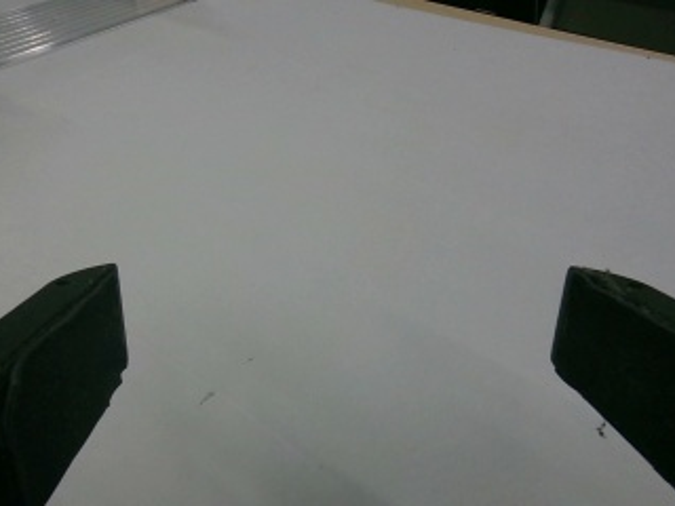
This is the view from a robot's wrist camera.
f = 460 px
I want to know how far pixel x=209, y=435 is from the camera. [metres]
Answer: about 0.136 m
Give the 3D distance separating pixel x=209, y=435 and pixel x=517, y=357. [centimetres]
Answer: about 10.7 cm
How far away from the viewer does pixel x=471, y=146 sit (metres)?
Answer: about 0.258 m
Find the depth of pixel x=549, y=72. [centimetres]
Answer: about 32.8 cm
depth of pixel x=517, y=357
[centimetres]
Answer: about 16.6 cm
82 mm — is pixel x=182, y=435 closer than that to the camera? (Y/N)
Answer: N
